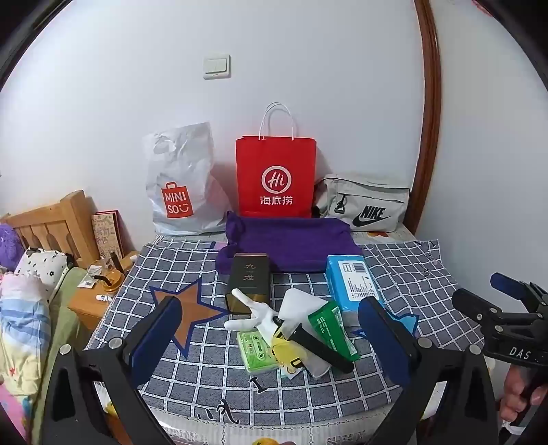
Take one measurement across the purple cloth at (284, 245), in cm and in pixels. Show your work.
Real span ≈ 34.7 cm
Edge pixels: (228, 242), (361, 251)
Span in pixels = sqrt((361 - 228)^2 + (251 - 242)^2) = 133 px
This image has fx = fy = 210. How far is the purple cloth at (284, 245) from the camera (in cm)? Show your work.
Distance = focal length * real span / span in pixels = 210 * 34.7 / 133 = 54.8 cm
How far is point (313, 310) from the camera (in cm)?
30.3
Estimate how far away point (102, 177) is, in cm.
64.5
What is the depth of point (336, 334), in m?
0.297
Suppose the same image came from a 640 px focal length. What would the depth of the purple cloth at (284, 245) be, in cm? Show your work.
Distance = focal length * real span / span in pixels = 640 * 34.7 / 133 = 167.0 cm
